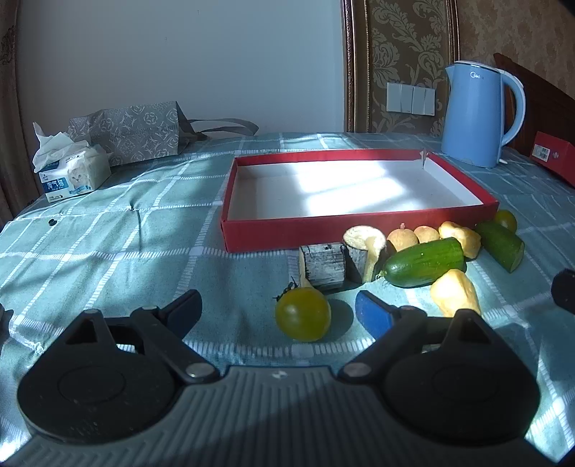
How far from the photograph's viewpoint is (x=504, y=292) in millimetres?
172

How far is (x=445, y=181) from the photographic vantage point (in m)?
0.35

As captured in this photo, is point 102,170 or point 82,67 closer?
point 102,170

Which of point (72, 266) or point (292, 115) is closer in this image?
point (72, 266)

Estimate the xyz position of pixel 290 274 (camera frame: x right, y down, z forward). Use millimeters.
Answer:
(9, 38, 218)

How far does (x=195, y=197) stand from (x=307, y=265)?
226mm

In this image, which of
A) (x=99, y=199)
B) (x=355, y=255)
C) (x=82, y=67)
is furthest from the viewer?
(x=82, y=67)

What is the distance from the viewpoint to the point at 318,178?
370 mm

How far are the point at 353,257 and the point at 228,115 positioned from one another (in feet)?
2.29

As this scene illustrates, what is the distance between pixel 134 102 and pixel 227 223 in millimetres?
762

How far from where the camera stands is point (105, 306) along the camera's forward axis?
0.606 feet

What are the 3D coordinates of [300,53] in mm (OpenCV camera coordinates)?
(62, -506, 657)

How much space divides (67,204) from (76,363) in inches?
18.11

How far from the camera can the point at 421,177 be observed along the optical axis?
14.64 inches

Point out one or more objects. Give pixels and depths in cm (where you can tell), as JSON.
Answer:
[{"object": "tissue pack", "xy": [72, 172], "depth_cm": 37.7}, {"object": "grey patterned bag", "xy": [129, 133], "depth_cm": 49.0}, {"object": "yellow-green tomato", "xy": [303, 319], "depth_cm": 15.0}, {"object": "empty red tray", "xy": [323, 234], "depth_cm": 23.6}, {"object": "red box", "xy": [553, 156]}, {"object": "blue kettle", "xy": [478, 115], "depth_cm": 41.6}]

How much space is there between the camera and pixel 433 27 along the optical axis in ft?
1.80

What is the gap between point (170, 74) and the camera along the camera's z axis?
679 millimetres

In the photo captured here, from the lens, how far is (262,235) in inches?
9.22
